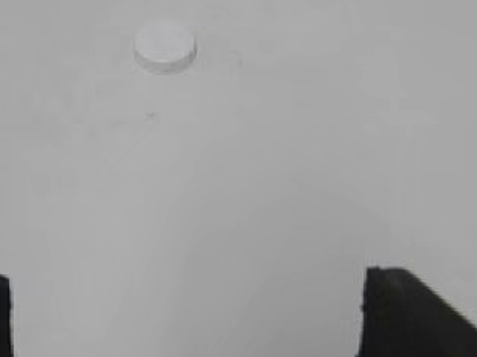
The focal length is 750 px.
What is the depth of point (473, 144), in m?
0.45
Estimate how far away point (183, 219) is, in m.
0.42
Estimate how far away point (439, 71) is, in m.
0.49
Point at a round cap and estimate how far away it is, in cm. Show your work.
Location: (164, 43)
Edges: (135, 46), (195, 46)
Apparent span = 195 - 135 = 60 px
Actual span: about 3.9 cm
Distance from the camera = focal length * actual span / apparent span = 750 * 3.9 / 60 = 48.8 cm
